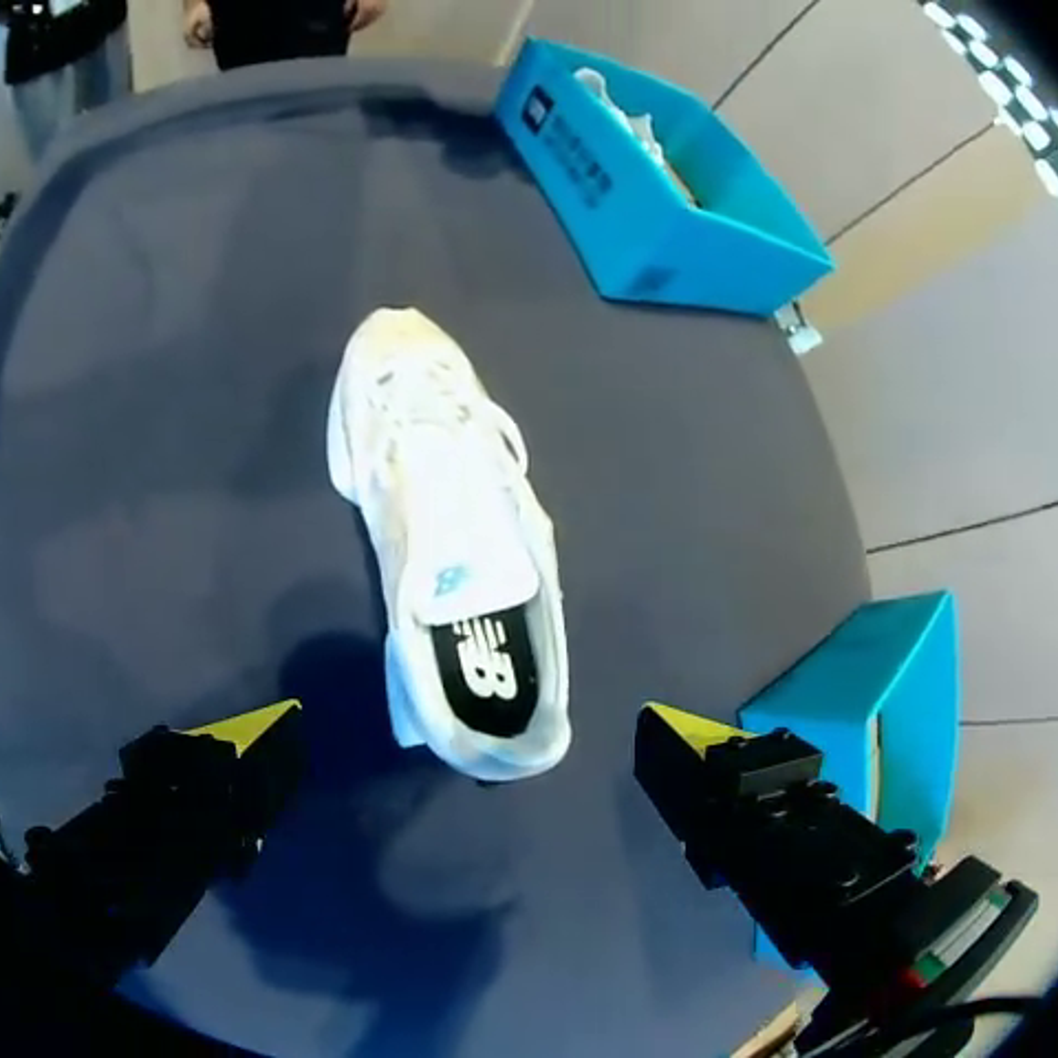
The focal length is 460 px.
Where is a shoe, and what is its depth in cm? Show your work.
Pixel: (448, 530)
Endpoints: (378, 561), (549, 520)
Span in the image = √((549 - 378)² + (561 - 520)²) = 176 px
True span ≈ 8.6 cm
Depth = focal length · true span / span in the image = 460 · 8.6 / 176 = 22.5 cm
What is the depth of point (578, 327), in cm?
37.9
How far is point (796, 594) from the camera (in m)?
0.405
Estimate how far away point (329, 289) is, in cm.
31.9
